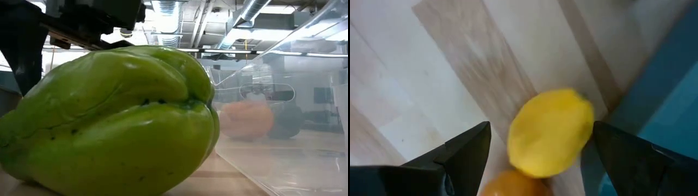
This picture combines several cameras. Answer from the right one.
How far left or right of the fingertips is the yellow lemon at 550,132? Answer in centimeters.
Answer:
right by 0.5 centimetres
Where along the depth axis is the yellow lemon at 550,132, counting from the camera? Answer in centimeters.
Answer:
10.5 centimetres
